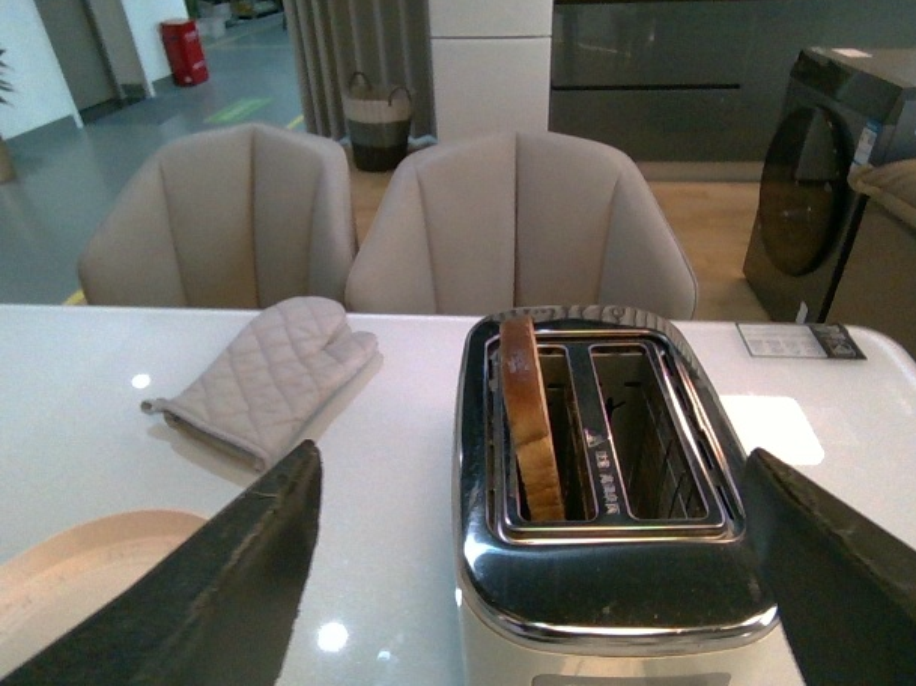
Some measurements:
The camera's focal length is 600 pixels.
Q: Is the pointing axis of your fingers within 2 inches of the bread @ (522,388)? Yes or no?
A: no
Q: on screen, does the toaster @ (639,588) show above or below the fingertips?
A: below
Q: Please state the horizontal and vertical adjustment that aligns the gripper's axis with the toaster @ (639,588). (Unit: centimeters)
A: 5.8 centimeters right, then 14.7 centimeters down
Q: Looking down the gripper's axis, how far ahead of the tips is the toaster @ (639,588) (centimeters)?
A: 8.6 centimeters
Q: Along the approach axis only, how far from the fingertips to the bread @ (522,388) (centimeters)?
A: 17.4 centimeters
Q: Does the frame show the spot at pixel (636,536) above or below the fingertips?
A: below
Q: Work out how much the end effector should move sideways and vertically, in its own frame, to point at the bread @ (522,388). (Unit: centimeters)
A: 1.2 centimeters right, then 10.8 centimeters down
